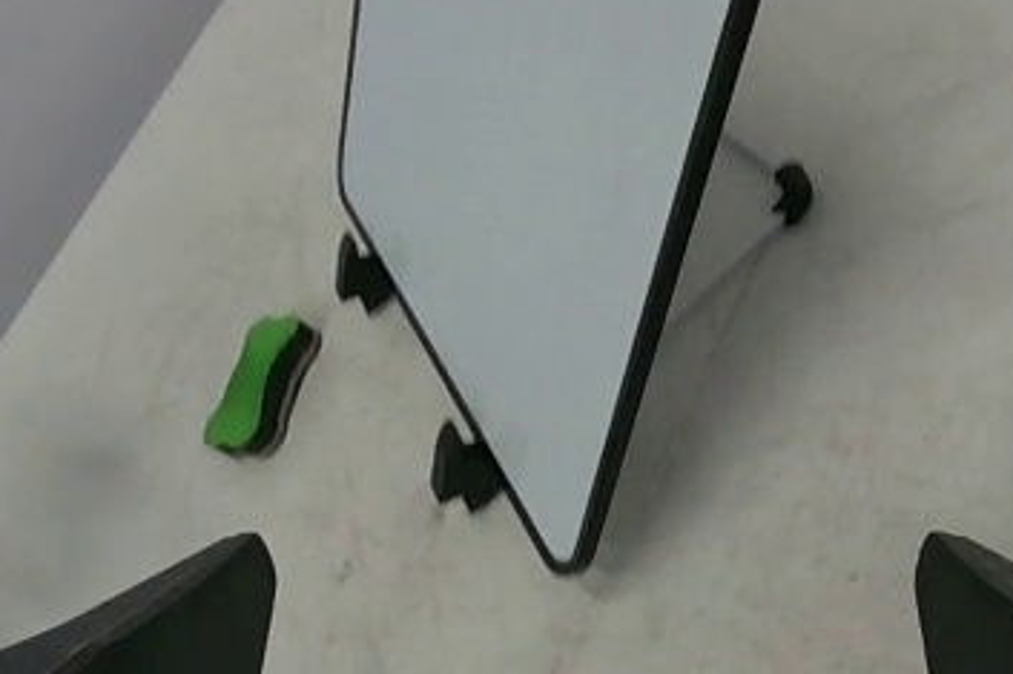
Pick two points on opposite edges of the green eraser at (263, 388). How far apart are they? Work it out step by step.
True span ≈ 7.3 cm
Edge pixels: (235, 453), (295, 317)
Span in the image = √((295 − 235)² + (453 − 317)²) = 149 px
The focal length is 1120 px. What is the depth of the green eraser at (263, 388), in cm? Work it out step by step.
Distance from the camera = focal length × true span ÷ span in the image = 1120 × 7.3 ÷ 149 = 54.9 cm
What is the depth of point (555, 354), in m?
0.36
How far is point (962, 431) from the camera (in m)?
0.33
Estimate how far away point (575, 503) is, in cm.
34.9
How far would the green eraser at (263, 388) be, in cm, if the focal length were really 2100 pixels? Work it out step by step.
Distance from the camera = focal length × true span ÷ span in the image = 2100 × 7.3 ÷ 149 = 102.9 cm
